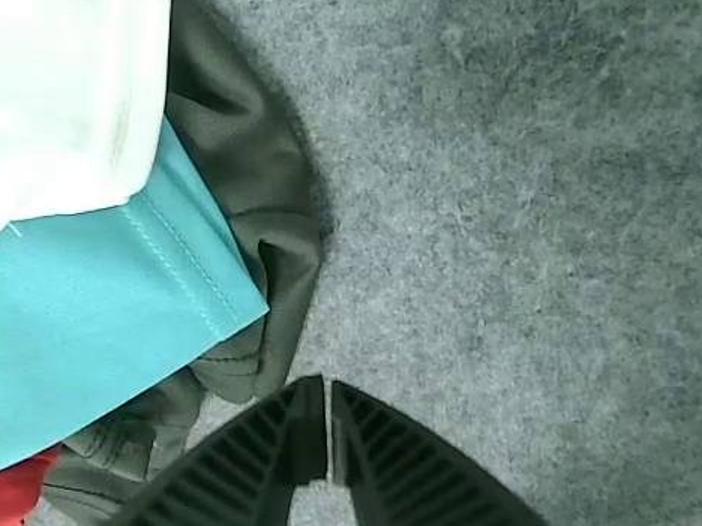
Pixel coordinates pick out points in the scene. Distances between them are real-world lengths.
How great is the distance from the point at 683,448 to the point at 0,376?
8.65 inches

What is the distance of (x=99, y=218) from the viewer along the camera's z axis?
0.591ft

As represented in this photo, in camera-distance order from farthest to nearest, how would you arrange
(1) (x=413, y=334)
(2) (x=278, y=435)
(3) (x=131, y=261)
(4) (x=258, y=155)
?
(1) (x=413, y=334), (4) (x=258, y=155), (3) (x=131, y=261), (2) (x=278, y=435)

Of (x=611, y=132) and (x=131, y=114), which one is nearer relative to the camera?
(x=131, y=114)

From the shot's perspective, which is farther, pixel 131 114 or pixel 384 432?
pixel 131 114

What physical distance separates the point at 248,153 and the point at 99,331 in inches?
2.71

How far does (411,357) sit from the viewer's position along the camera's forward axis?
9.39 inches

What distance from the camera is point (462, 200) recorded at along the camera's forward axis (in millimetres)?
227

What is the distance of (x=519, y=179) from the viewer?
22.4 centimetres

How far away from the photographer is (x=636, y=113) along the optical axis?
0.22 metres

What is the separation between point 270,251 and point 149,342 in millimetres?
45

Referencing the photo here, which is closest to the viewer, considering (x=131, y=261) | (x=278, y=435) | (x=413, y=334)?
(x=278, y=435)

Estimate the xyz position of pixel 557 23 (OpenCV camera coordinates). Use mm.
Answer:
(65, -76, 215)

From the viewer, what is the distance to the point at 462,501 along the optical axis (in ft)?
0.31

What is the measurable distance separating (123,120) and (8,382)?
0.244 feet

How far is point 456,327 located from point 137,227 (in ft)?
0.37

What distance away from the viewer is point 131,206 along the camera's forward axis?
184 mm

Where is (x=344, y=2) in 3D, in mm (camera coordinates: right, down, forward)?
(-2, -83, 219)

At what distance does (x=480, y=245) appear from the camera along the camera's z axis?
22.9 centimetres

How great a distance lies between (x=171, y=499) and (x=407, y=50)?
0.17 metres

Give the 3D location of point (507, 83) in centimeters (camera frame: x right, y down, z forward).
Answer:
(5.1, -5.8, 21.9)

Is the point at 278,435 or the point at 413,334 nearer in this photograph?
the point at 278,435

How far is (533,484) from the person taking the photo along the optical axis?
0.24 m
